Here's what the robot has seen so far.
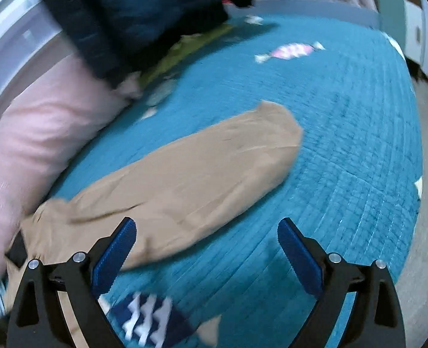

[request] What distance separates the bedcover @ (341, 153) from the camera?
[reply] 0.185 meters.
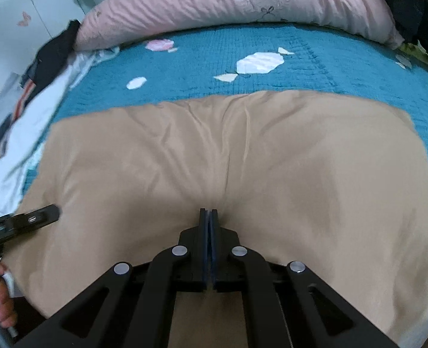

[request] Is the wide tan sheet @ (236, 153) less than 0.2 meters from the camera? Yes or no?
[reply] Yes.
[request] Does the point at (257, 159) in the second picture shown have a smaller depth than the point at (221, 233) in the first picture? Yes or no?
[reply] Yes.
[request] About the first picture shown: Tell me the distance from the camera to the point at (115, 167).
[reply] 0.309 meters.
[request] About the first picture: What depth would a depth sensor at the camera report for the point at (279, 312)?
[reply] 0.122 meters.
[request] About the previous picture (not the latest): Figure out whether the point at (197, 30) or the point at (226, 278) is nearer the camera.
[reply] The point at (226, 278).
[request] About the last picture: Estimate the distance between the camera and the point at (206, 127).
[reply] 0.153 meters.
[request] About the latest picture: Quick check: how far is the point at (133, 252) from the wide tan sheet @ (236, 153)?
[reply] 0.104 meters.
